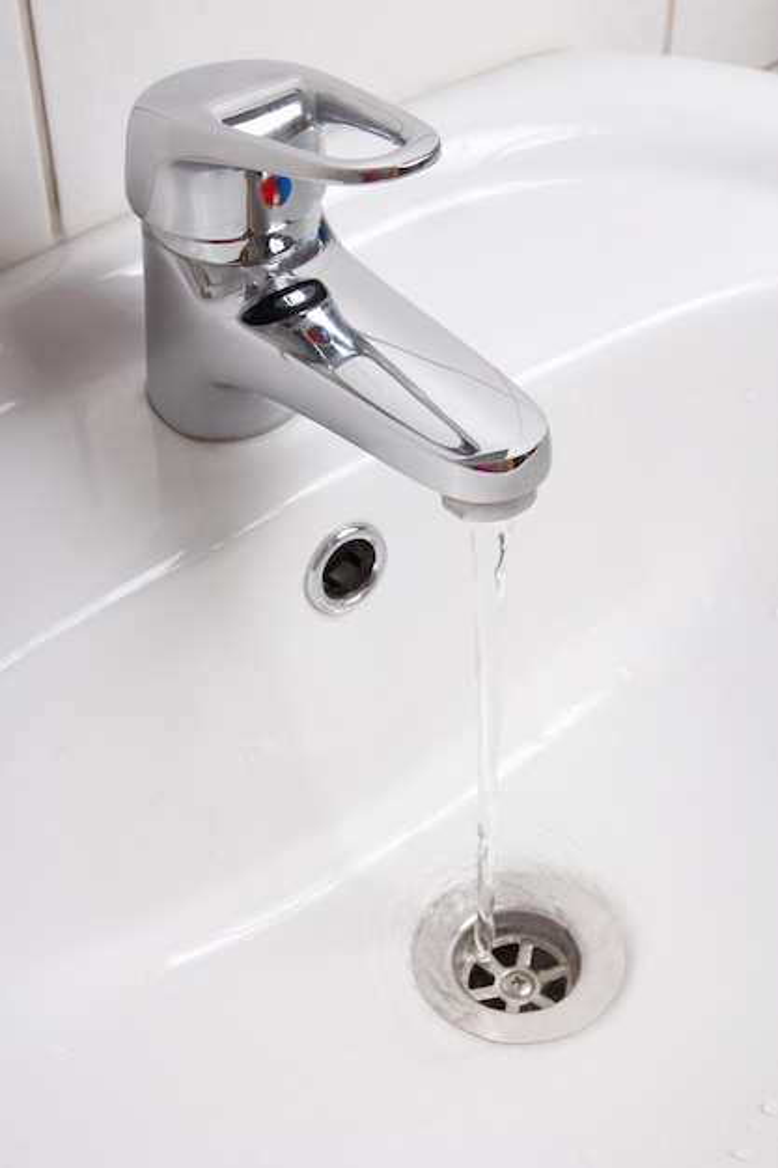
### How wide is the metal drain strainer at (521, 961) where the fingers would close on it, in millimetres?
67 millimetres

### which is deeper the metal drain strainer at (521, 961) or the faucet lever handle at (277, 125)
the metal drain strainer

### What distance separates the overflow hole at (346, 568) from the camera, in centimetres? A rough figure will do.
80 centimetres

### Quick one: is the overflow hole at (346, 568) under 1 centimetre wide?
nope

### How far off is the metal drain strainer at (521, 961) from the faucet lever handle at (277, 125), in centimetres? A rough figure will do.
28 centimetres

